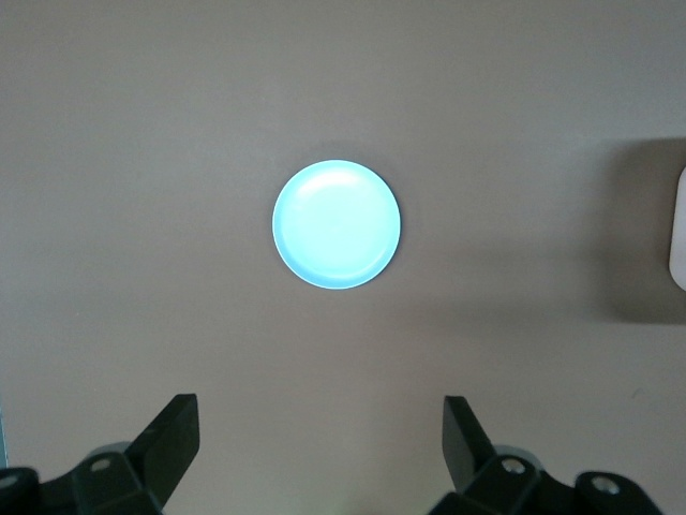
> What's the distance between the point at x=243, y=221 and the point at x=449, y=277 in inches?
12.6
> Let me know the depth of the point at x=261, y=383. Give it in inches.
26.3
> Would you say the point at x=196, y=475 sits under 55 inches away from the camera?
yes
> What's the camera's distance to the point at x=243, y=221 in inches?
24.8
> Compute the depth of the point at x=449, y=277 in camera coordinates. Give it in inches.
24.1
